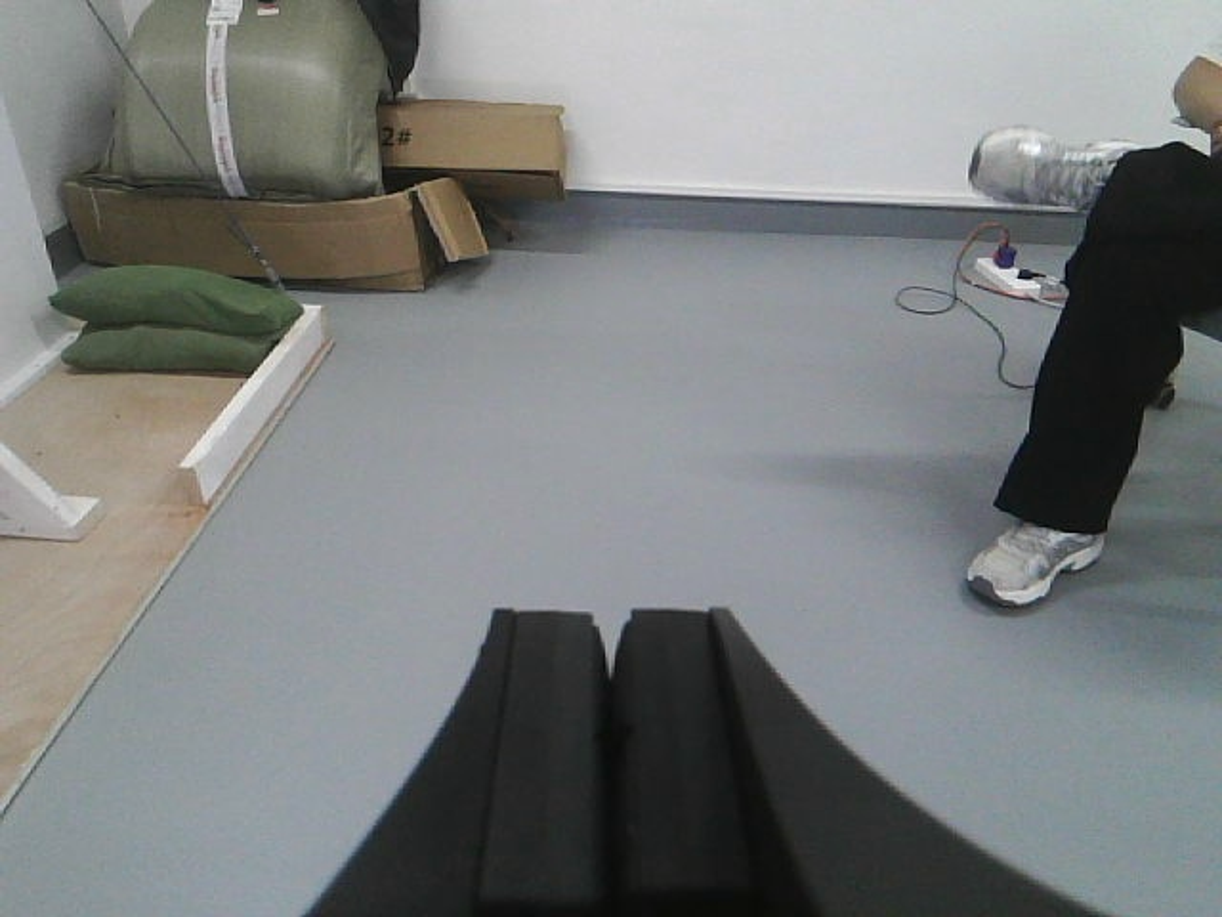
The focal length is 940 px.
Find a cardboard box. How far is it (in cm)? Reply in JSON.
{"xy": [503, 148], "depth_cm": 255.2}
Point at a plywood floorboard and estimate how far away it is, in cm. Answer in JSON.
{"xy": [107, 438], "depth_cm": 184.2}
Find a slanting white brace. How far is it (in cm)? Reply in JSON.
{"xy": [35, 511], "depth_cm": 154.8}
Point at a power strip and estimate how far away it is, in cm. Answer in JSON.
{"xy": [1003, 277], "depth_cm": 258.9}
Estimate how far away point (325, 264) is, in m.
2.439
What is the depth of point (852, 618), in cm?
147.1
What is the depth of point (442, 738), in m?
0.108
